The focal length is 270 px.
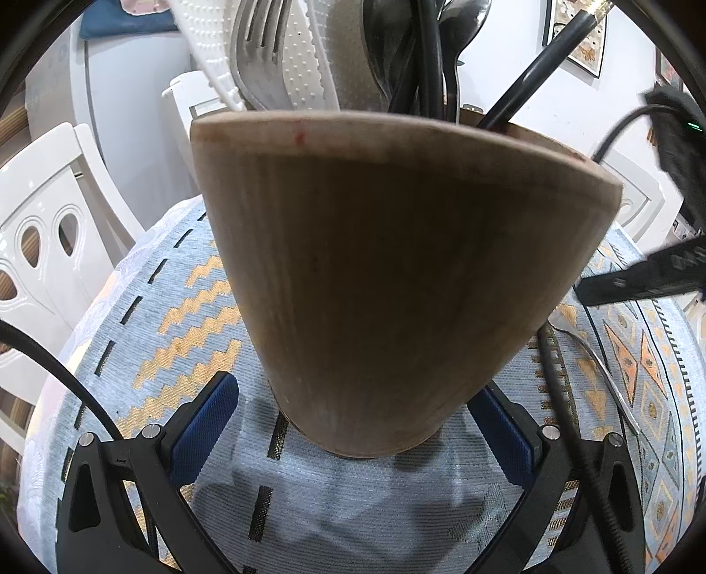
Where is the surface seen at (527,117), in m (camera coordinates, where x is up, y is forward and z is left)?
(0.593, 0.592, -0.554)

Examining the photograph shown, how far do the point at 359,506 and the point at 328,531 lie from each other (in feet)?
0.064

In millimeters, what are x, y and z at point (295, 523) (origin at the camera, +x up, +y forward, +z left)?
(-99, 94, 26)

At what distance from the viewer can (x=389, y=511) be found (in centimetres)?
9.9

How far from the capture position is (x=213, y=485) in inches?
3.76

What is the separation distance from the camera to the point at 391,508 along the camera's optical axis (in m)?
0.101

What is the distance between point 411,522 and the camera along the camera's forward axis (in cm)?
9.5

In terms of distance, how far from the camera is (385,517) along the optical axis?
0.321ft

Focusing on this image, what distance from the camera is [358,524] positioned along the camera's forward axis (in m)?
0.095

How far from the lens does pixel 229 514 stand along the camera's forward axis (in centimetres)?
8.9

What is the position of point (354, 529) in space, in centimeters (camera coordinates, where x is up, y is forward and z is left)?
(-10.1, 9.4, -0.1)

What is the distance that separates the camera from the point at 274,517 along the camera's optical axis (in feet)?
0.311

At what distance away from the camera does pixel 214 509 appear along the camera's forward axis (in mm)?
88
